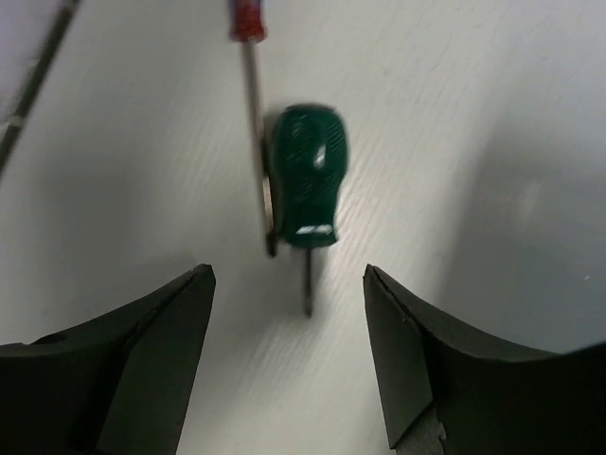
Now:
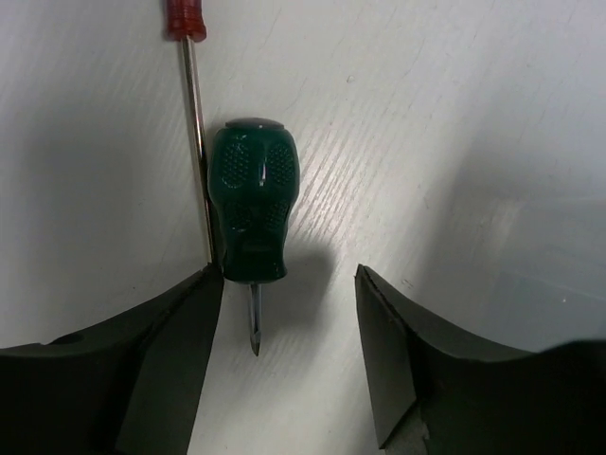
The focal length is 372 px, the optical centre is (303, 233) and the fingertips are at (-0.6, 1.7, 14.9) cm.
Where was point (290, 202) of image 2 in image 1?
[341, 175]
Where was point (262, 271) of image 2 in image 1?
[318, 236]
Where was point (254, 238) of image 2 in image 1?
[311, 206]
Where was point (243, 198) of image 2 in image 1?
[303, 170]
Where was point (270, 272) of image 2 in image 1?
[325, 237]
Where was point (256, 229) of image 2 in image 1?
[313, 198]
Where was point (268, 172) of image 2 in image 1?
[324, 146]
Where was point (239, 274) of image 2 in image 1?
[298, 238]
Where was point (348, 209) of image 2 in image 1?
[387, 187]
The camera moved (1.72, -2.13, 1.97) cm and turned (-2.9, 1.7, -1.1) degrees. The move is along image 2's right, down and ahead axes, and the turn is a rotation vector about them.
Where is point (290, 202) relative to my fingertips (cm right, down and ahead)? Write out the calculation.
In image 1: (341, 175)
Lens distortion: small
Corrected for the turn = (341, 175) rotated by (2.9, -1.7, 1.1) degrees = (331, 156)
Parallax in y = 156 - 202 = -46 px
Pixels from centre = 156 - 233 = -77 px
Depth = (focal length * move down - pixels from centre * move ahead) / parallax = (372 * (-2.13) - (-77) * 1.97) / (-46) = (-792.36 - (-151.69)) / (-46) = -640.67 / (-46) = 13.9 cm
Right of the camera = (x - centre x) * depth / focal length = (290 - 303) * 13.9 / 372 = -0.5 cm
Down from the camera = (y - centre y) * depth / focal length = (202 - 233) * 13.9 / 372 = -1.2 cm
From the fingertips = (right, down, depth) - fingertips = (-0.5, -1.2, 13.9) - (-0.6, 1.7, 14.9) = (0.1, -2.9, -1.0) cm
Between the fingers? no
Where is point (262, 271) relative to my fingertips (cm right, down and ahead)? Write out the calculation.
In image 1: (318, 236)
Lens distortion: small
Corrected for the turn = (318, 236) rotated by (2.9, -1.7, 1.1) degrees = (307, 217)
Parallax in y = 217 - 271 = -54 px
Pixels from centre = 217 - 233 = -16 px
Depth = (focal length * move down - pixels from centre * move ahead) / parallax = (372 * (-2.13) - (-16) * 1.97) / (-54) = (-792.36 - (-31.52)) / (-54) = -760.84 / (-54) = 14.1 cm
Right of the camera = (x - centre x) * depth / focal length = (262 - 303) * 14.1 / 372 = -1.6 cm
Down from the camera = (y - centre y) * depth / focal length = (271 - 233) * 14.1 / 372 = 1.4 cm
From the fingertips = (right, down, depth) - fingertips = (-1.6, 1.4, 14.1) - (-0.6, 1.7, 14.9) = (-1.0, -0.3, -0.8) cm
Between the fingers? yes
